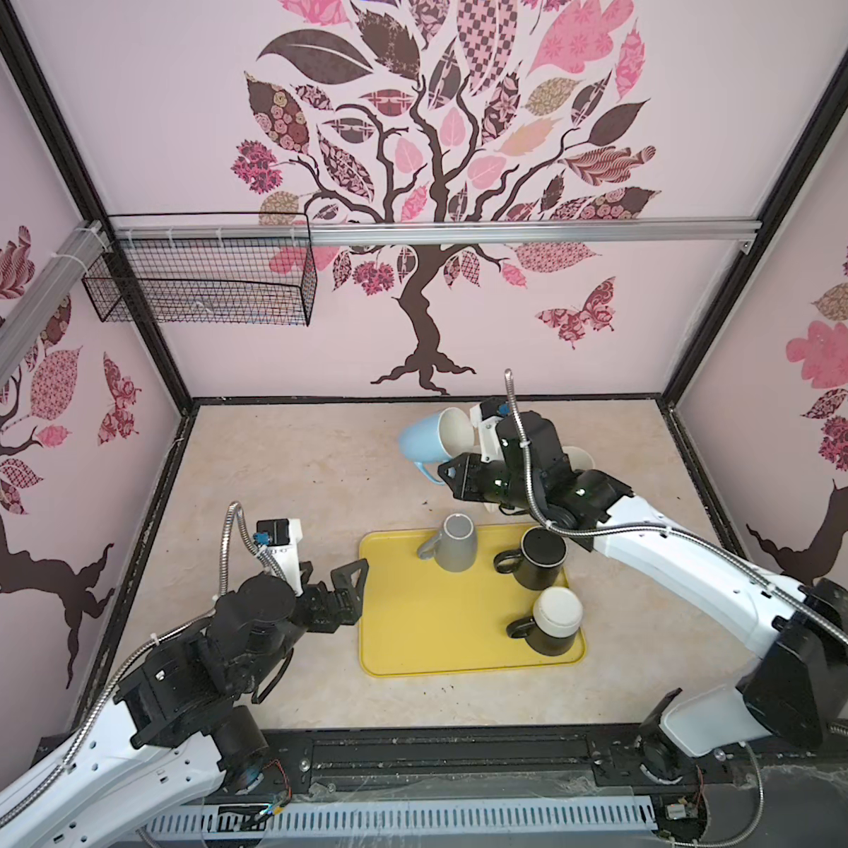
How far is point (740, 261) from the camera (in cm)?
98.7
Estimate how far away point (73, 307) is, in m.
0.861
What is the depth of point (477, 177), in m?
0.891
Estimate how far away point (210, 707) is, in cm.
47.7
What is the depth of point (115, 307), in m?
0.916
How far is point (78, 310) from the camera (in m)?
0.859
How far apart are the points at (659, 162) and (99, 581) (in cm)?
123.1
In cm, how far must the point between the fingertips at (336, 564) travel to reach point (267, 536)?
14.1
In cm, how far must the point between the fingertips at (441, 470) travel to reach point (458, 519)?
14.7
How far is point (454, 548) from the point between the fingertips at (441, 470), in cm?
19.9
